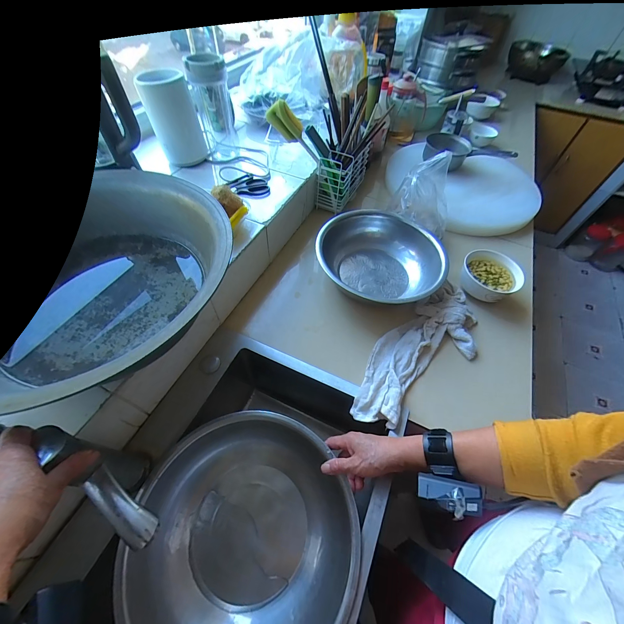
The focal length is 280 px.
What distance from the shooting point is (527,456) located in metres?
0.302

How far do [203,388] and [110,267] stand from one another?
0.267m

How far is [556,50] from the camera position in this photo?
4.907ft

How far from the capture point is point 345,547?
15.36 inches

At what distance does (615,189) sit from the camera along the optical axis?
4.907ft

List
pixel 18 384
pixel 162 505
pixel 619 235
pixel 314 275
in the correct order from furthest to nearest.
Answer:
1. pixel 619 235
2. pixel 314 275
3. pixel 162 505
4. pixel 18 384

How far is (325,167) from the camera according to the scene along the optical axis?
71.8cm

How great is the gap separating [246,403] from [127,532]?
0.391 meters

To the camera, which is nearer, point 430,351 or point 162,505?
point 162,505

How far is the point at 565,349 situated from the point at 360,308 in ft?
4.535

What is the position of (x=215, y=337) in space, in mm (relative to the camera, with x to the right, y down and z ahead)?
(-194, 51, 565)

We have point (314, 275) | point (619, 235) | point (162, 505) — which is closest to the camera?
point (162, 505)

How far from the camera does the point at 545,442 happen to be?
11.66 inches

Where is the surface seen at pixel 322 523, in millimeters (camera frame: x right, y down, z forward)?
(17, 333, 441)

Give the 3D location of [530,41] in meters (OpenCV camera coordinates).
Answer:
(1.254, -1.552, 1.613)

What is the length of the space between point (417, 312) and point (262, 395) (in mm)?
412

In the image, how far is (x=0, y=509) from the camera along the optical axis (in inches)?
7.91

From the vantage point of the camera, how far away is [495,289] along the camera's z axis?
609 millimetres

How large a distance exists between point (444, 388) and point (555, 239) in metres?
1.884

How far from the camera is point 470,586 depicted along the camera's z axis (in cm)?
27.3

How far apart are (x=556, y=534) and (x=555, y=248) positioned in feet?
7.228

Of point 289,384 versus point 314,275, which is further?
point 314,275
